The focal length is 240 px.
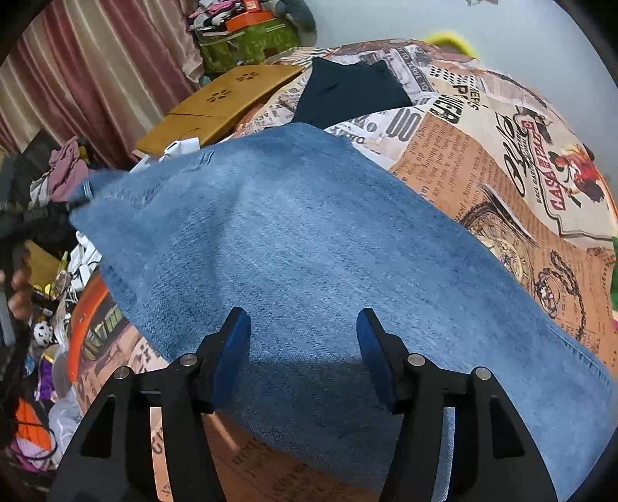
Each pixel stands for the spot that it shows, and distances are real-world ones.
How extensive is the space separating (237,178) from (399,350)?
0.540ft

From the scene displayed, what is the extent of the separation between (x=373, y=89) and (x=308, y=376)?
0.38 metres

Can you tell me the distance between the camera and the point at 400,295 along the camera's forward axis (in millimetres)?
135

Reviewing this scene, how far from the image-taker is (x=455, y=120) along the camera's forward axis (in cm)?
23.0

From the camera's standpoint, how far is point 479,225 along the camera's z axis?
0.20 meters

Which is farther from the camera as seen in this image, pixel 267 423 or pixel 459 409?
pixel 267 423

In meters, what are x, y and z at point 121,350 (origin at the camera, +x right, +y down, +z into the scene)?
(-0.127, 0.066, 0.123)

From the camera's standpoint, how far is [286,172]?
18.7 cm

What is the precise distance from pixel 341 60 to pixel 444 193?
538mm

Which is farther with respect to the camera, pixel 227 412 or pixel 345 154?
pixel 345 154

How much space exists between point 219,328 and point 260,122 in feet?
1.40

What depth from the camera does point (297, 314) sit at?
12.6 centimetres

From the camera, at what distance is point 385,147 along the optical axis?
239 mm

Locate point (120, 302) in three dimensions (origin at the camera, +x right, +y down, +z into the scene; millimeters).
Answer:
(-125, 32, 128)

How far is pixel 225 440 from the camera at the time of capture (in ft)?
0.30

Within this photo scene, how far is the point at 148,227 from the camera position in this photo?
156mm

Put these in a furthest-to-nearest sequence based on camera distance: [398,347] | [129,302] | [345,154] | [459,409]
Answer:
1. [345,154]
2. [129,302]
3. [398,347]
4. [459,409]

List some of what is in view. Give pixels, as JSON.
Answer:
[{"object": "newsprint bedspread", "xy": [502, 162]}]
